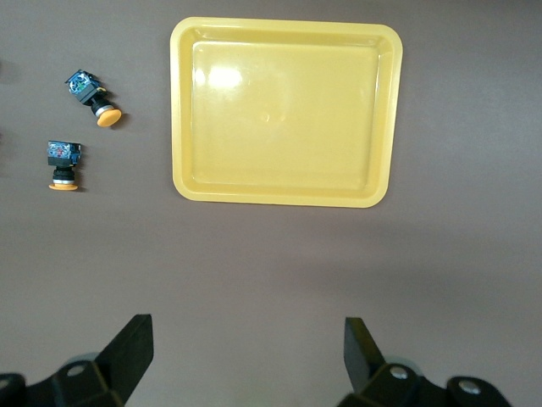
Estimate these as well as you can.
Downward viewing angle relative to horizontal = 78 deg
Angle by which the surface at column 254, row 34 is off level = 67 deg
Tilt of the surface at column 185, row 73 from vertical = 28 deg
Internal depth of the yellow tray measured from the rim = 27 mm
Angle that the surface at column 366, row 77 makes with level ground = 1 deg
